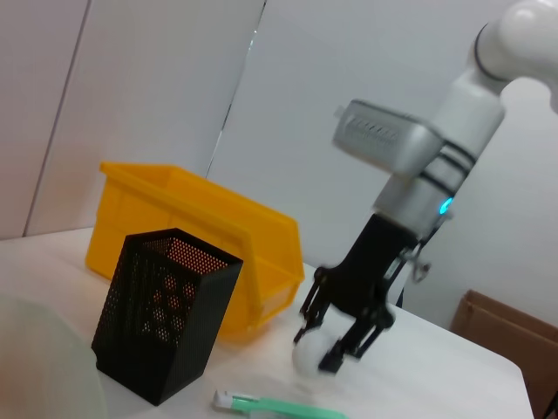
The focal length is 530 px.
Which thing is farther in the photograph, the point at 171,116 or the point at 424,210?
the point at 171,116

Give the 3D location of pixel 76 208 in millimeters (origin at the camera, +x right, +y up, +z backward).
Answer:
(-247, 5, -670)

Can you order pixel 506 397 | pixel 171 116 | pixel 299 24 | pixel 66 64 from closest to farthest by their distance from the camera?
pixel 66 64 < pixel 506 397 < pixel 171 116 < pixel 299 24

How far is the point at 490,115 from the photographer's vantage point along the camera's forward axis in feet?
1.54

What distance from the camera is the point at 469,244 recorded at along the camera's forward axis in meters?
2.57

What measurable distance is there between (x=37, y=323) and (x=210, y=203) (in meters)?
0.32

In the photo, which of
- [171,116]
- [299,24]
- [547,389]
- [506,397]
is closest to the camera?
[506,397]

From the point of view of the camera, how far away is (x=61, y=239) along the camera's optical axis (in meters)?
0.64

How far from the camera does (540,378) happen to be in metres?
2.38

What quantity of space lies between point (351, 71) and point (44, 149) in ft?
1.69

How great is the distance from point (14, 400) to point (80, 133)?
356mm

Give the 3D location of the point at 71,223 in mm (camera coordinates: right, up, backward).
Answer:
(-253, -14, -674)

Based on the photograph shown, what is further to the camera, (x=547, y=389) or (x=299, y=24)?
(x=547, y=389)

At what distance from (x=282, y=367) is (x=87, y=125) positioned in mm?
356

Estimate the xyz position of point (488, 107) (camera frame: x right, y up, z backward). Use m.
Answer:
(0.188, 0.091, -0.467)

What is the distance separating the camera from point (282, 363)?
539 millimetres

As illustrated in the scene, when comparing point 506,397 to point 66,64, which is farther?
point 506,397

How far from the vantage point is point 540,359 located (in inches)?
93.36

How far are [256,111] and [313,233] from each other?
0.783ft

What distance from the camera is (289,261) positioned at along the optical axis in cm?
62.7

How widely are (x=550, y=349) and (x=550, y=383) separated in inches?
6.13

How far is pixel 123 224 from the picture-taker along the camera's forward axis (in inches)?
21.90

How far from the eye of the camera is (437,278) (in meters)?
2.62
